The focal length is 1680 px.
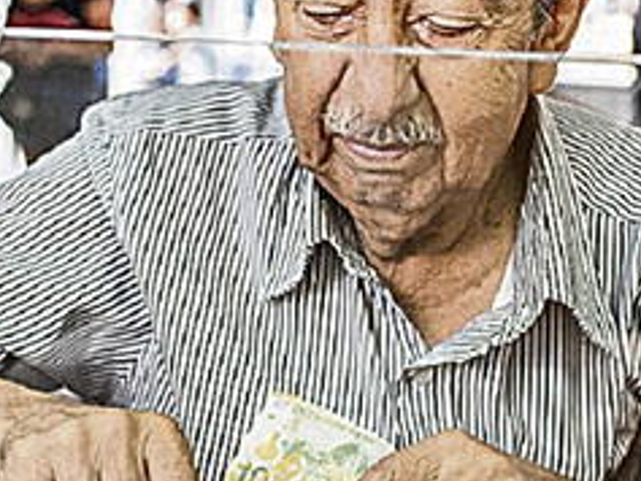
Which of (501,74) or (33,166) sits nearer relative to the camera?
(501,74)

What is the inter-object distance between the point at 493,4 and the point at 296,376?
1.08 ft

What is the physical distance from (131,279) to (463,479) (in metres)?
0.40

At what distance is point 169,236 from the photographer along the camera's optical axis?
4.50ft

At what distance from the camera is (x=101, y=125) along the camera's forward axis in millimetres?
1416

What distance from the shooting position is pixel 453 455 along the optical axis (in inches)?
43.6

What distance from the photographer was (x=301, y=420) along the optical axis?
1.27 metres

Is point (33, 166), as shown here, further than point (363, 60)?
Yes

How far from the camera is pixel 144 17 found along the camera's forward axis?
5.98 meters

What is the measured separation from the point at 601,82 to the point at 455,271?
196 millimetres

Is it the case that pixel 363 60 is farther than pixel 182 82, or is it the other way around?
pixel 182 82

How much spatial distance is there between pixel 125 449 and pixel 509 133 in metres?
0.41

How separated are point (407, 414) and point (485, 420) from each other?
0.06 metres

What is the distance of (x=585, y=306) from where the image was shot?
1305mm

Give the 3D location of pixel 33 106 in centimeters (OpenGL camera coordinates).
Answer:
(-24, 11, -144)

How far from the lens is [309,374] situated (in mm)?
1317

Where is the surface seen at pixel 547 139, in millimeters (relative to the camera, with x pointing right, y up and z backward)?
(183, 82, -1354)

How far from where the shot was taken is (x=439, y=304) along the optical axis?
134 cm

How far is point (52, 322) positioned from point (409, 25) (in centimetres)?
40

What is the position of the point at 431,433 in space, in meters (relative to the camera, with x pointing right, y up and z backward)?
(0.08, -0.14, -1.26)

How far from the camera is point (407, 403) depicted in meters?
1.29
